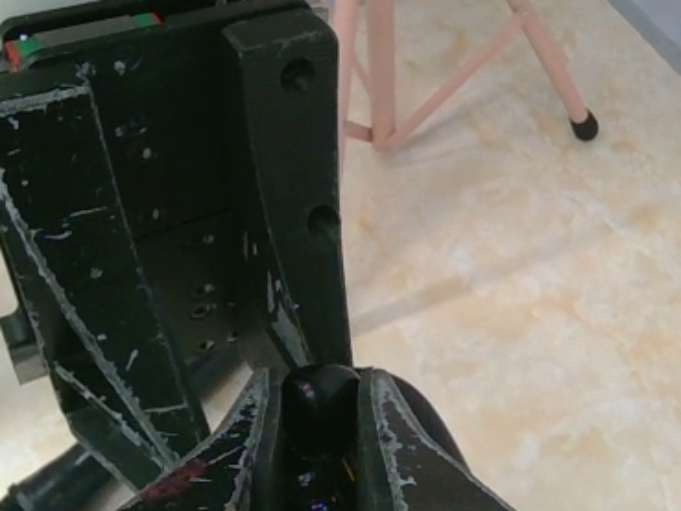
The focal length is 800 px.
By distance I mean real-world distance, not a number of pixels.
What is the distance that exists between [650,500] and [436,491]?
44.9 cm

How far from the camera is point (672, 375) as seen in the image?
20.75 inches

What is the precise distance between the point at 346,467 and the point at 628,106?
0.606 m

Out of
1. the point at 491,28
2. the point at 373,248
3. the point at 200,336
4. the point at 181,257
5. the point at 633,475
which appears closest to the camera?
the point at 181,257

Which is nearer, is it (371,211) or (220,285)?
(220,285)

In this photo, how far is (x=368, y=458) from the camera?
0.334 ft

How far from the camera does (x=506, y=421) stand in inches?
20.36

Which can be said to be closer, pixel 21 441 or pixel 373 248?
pixel 21 441

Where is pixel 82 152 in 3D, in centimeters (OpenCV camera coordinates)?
(-4.7, -1.9, 14.6)

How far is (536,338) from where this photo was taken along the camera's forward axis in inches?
21.66

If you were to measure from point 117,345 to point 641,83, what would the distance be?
2.071 ft

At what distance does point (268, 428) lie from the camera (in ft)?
0.363

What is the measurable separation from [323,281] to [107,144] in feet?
0.175

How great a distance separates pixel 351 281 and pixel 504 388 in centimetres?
13.7

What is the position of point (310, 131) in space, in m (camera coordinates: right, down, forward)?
(-0.006, -0.025, 0.166)

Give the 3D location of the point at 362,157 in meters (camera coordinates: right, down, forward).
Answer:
(0.018, -0.080, 0.658)

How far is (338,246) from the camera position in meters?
0.176

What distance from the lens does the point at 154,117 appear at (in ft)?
0.543

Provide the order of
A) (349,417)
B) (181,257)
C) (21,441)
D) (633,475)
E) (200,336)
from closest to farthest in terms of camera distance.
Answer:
(349,417) → (181,257) → (200,336) → (633,475) → (21,441)

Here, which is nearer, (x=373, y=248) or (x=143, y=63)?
(x=143, y=63)

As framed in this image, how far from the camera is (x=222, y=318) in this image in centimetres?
21.5

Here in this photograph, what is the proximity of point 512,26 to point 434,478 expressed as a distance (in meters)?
0.508

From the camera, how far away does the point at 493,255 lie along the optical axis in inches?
23.38
